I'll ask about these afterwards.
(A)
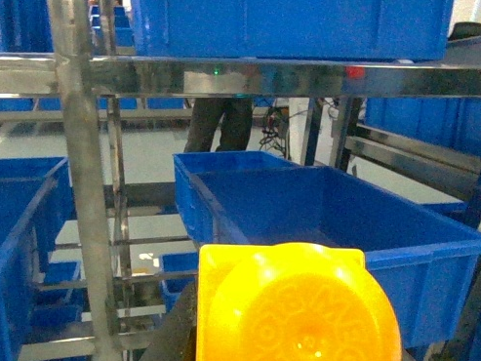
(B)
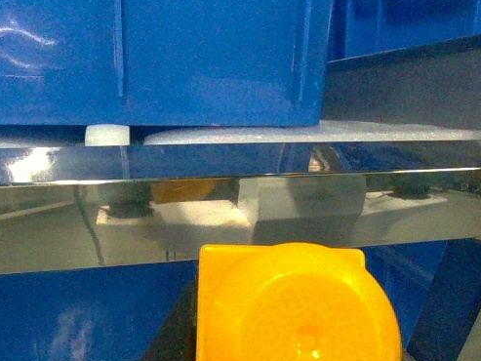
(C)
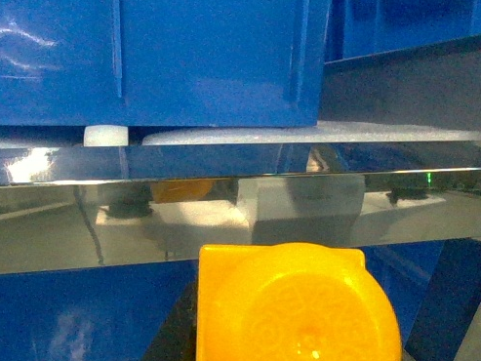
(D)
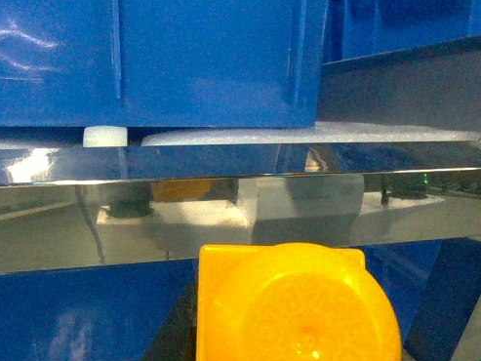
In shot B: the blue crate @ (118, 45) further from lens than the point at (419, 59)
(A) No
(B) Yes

(A)

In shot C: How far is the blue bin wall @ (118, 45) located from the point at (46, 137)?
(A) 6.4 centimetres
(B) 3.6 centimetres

(A)

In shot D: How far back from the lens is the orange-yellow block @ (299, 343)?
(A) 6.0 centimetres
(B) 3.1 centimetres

(A)

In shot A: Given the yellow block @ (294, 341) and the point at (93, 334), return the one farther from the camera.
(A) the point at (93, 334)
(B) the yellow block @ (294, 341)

(A)

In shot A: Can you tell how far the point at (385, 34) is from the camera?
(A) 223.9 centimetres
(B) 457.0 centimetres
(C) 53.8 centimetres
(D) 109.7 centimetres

(C)

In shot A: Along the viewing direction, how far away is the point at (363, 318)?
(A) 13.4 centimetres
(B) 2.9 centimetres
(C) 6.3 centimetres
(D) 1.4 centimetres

(C)

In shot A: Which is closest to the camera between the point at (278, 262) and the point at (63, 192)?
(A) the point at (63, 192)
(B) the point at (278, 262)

(B)

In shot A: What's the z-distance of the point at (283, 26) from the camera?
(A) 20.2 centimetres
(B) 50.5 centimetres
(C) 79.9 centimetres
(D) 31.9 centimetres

(B)

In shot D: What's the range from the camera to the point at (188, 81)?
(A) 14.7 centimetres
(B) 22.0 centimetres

(B)

